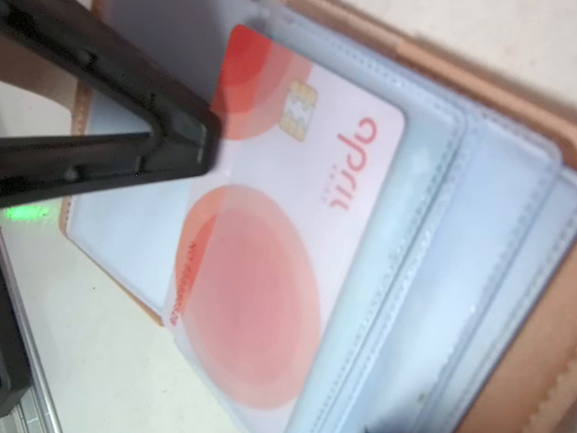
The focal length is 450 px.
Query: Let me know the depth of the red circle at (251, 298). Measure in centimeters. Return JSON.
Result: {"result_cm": 11.6}
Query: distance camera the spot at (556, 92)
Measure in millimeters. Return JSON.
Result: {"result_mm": 67}
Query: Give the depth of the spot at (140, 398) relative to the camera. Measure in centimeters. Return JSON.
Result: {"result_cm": 18.4}
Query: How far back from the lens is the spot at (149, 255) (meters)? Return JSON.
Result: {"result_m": 0.148}
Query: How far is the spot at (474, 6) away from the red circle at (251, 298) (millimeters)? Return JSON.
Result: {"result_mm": 80}
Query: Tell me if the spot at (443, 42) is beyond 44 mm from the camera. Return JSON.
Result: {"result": true}
